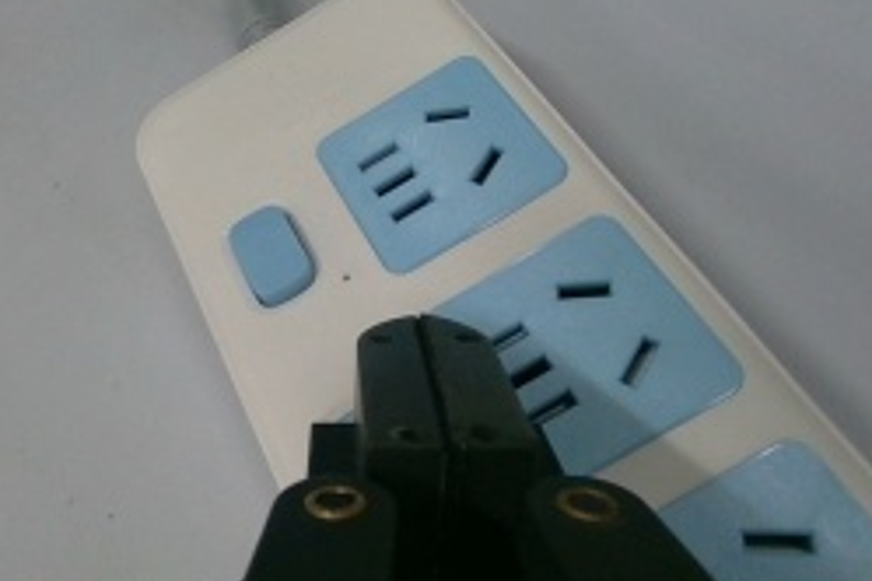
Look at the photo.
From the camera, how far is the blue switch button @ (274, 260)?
13.0 centimeters
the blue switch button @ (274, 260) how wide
1.1 centimeters
